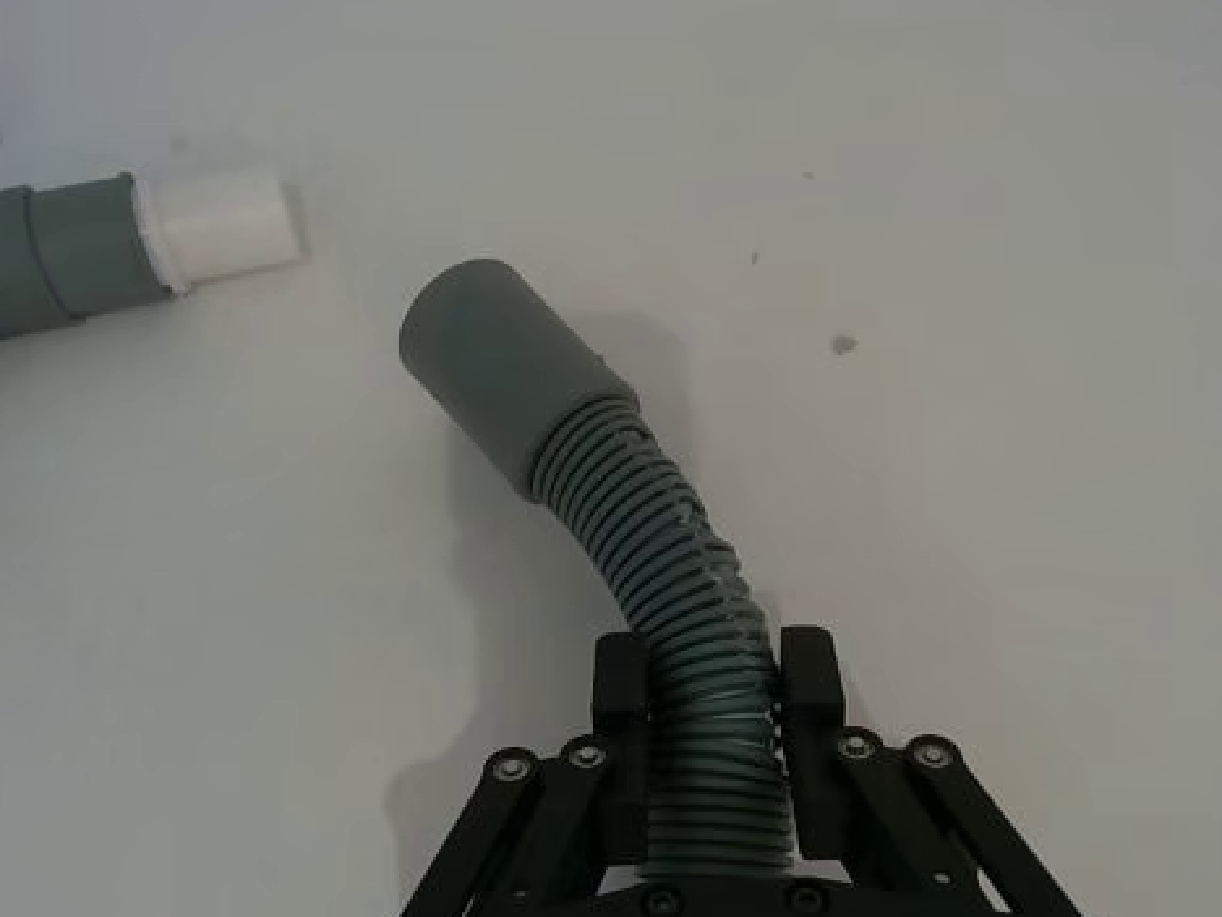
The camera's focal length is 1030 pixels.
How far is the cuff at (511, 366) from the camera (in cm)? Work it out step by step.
Real span ≈ 2.5 cm
Endpoints: (454, 419), (562, 320)
Span in pixels = sqrt((562 - 454)^2 + (419 - 320)^2) = 147 px
Depth = focal length * real span / span in pixels = 1030 * 2.5 / 147 = 17.5 cm
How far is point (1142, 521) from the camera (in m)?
0.183
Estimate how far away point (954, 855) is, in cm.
13.0
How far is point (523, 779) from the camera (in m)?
0.143
